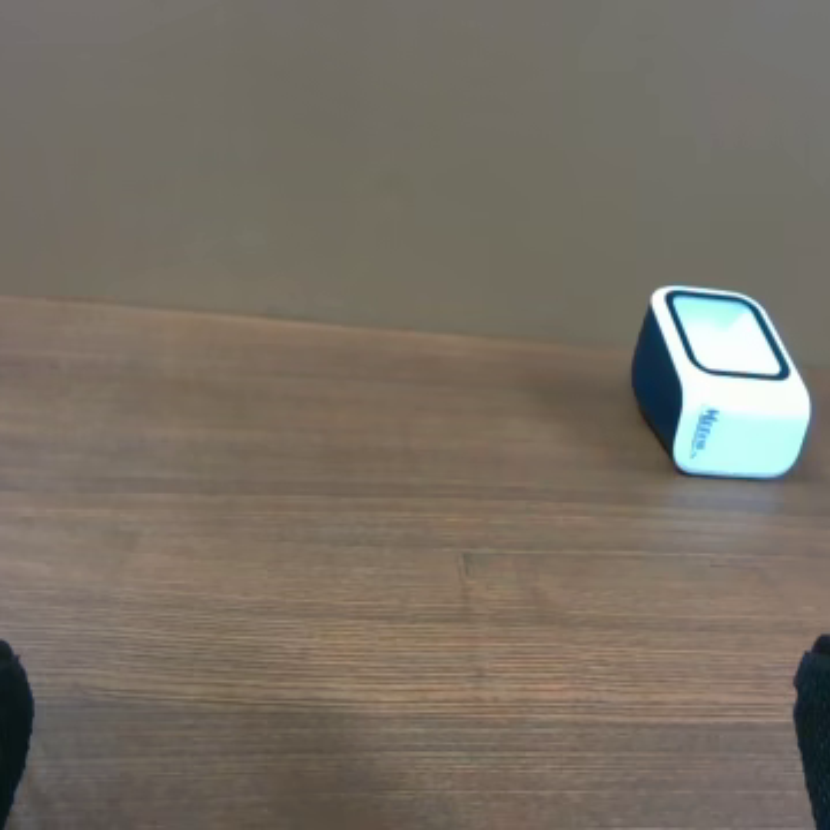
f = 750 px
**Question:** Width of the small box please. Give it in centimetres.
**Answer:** 10.9 centimetres

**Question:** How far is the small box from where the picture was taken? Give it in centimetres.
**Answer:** 46.7 centimetres

